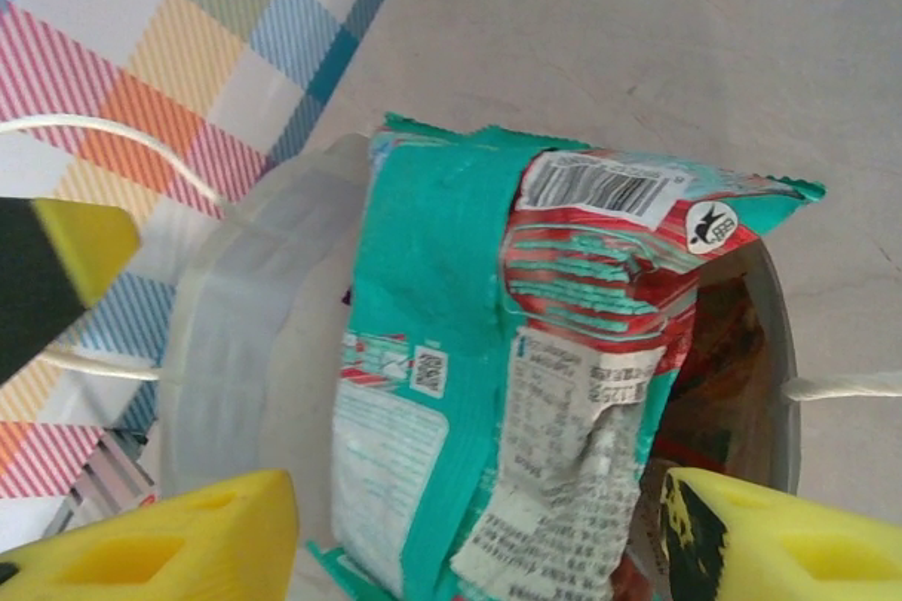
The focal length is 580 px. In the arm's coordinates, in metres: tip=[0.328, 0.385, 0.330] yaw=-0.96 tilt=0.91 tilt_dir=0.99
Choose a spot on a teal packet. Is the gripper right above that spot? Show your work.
Teal packet: at (515, 343)
Spot straight below the gripper: (541, 499)
Gap right in the image ≈ -0.002 m
Gap up in the image ≈ 0.032 m
Image right, in the arm's axes = (cos(yaw), sin(yaw)) = (cos(-0.96), sin(-0.96)) = (0.574, -0.819)
Image up, in the arm's axes = (-sin(yaw), cos(yaw)) = (0.819, 0.574)
Move = gap right × image right + gap up × image up = -0.002 × (0.574, -0.819) + 0.032 × (0.819, 0.574) = (0.025, 0.020) m
Goal = tip + move = (0.328, 0.385) + (0.025, 0.020) = (0.353, 0.405) m
Distance to move = √(0.025² + 0.020²) = 0.032 m
Lined up (within 0.02 m)? 0.032 ≥ 0.02, so no
